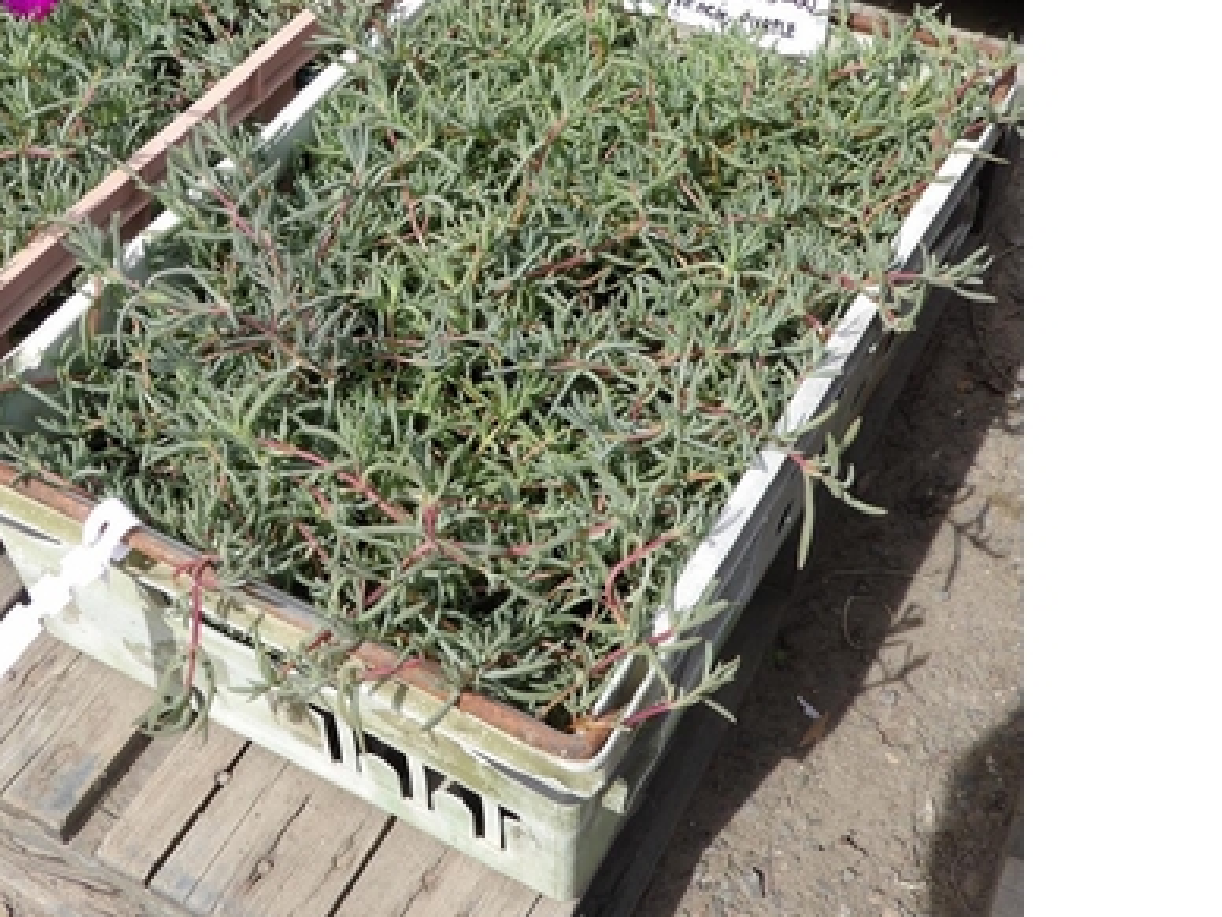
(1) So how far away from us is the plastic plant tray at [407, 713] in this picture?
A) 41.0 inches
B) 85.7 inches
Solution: A) 41.0 inches
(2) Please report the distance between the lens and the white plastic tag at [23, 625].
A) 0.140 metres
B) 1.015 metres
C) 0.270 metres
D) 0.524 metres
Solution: B) 1.015 metres
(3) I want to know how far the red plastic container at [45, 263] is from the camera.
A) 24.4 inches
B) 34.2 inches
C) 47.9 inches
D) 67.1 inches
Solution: C) 47.9 inches
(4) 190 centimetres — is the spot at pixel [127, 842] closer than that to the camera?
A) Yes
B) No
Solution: A) Yes
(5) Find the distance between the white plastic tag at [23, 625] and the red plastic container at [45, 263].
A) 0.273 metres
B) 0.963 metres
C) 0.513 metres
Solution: A) 0.273 metres
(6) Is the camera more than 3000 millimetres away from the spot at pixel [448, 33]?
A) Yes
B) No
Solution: B) No
